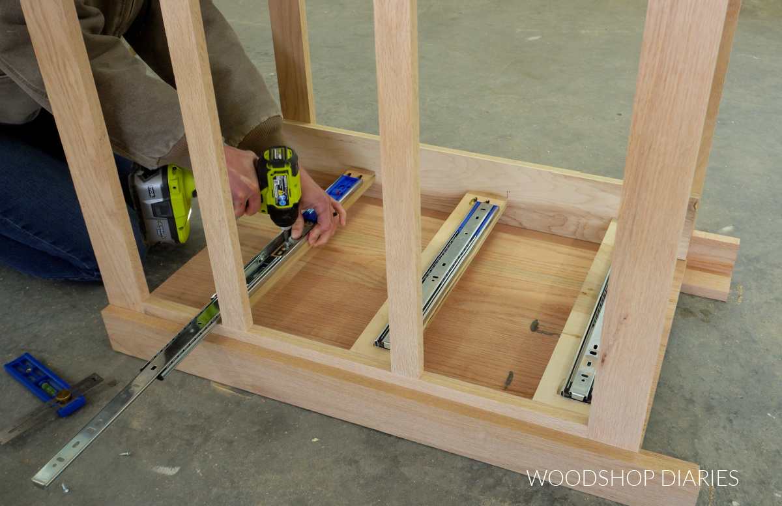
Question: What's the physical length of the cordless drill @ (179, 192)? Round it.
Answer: 0.20 m.

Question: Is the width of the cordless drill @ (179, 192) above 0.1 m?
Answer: Nope.

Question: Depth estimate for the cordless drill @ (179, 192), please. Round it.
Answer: 1.13 m.

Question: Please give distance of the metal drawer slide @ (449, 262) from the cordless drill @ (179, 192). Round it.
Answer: 0.34 m.

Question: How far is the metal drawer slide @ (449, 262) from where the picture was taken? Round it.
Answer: 1.20 m.

